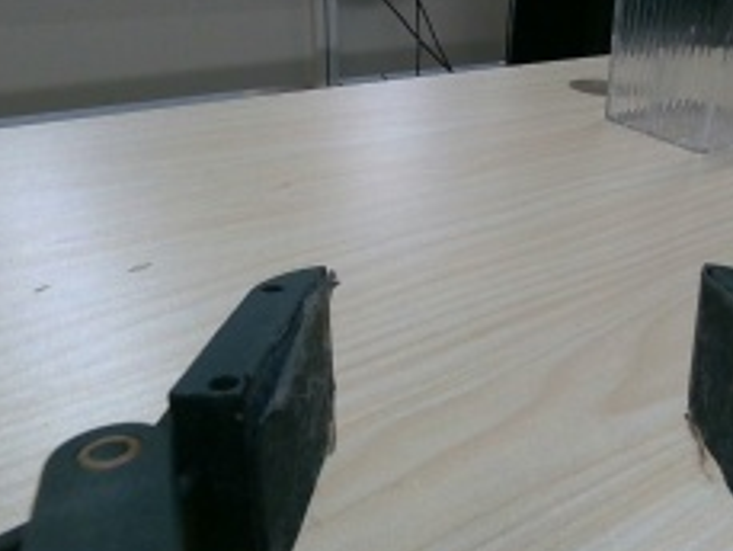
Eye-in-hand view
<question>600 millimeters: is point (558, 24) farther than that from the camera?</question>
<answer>Yep</answer>
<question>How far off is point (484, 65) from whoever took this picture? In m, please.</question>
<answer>I'd estimate 1.771 meters.</answer>
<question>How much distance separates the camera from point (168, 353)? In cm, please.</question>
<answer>I'd say 22.2 centimeters.</answer>
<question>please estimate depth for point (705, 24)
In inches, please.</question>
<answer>About 13.7 inches.</answer>
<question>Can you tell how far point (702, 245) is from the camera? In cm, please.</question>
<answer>I'd say 28.3 centimeters.</answer>
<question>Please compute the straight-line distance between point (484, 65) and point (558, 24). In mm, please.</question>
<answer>Around 376 millimeters, point to point.</answer>
